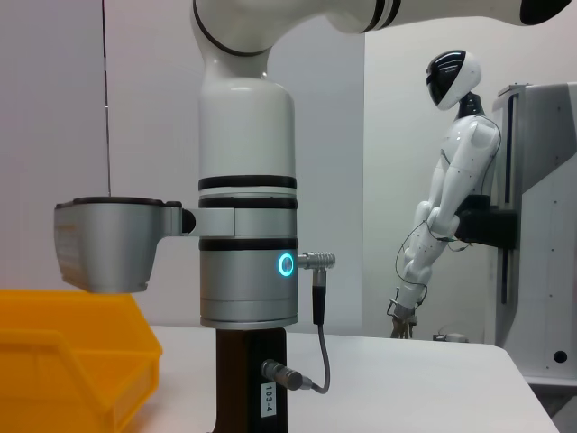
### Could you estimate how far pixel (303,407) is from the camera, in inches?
22.7

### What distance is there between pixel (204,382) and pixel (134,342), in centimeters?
11.8

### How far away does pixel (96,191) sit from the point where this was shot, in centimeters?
87.0

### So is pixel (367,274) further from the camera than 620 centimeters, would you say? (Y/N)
N

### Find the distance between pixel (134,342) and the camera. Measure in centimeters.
56.5

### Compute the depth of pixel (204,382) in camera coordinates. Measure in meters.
0.644

